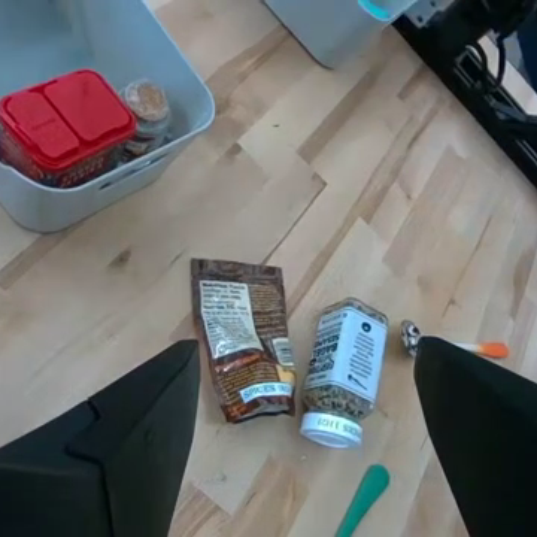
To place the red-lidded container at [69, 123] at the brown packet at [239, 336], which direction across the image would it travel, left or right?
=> Right
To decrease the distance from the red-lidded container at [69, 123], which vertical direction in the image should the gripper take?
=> Up
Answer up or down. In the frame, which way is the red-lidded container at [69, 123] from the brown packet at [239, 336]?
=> Up
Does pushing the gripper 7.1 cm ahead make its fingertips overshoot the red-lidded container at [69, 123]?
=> Nope
